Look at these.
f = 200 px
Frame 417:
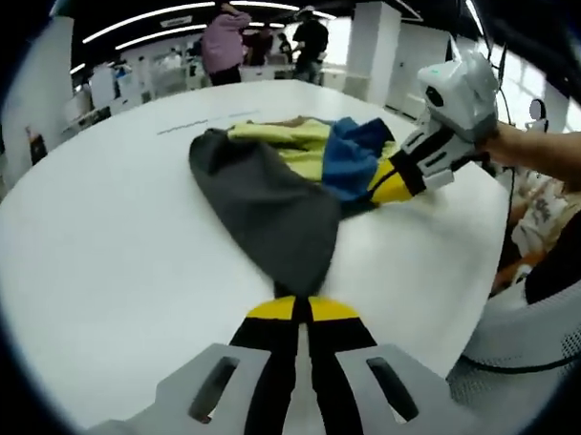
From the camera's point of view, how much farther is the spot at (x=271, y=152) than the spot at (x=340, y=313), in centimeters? 15.9
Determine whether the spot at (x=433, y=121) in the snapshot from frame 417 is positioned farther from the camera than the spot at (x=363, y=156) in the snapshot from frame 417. No.
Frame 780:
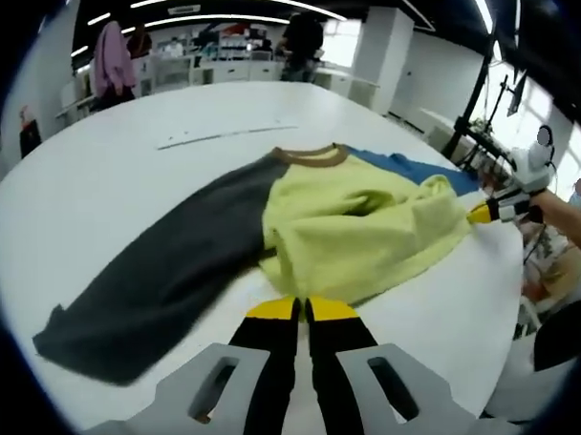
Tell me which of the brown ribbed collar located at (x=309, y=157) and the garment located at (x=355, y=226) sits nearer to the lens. garment
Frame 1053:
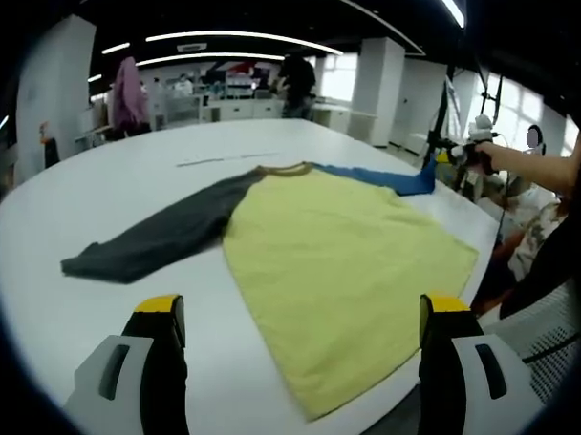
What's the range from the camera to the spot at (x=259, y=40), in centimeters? 408.0
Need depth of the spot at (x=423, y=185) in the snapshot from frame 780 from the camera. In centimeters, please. 29.4
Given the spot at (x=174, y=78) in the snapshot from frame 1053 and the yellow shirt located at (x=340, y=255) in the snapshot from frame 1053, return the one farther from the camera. spot at (x=174, y=78) in the snapshot from frame 1053
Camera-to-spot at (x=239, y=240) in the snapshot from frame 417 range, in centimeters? 17.6
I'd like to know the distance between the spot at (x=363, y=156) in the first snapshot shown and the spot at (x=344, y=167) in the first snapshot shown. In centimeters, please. 5.4
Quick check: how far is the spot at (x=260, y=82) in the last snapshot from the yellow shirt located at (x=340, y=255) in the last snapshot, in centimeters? 607.0
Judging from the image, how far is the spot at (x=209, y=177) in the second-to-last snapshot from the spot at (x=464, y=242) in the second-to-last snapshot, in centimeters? 39.6
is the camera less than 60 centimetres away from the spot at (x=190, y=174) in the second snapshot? Yes.
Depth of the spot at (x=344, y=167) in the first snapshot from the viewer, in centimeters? 22.3
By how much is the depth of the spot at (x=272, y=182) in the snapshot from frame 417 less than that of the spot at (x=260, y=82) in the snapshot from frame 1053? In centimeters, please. 460.3
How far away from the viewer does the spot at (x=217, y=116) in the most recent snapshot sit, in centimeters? 205.4
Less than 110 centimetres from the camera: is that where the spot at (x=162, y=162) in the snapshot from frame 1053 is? Yes.
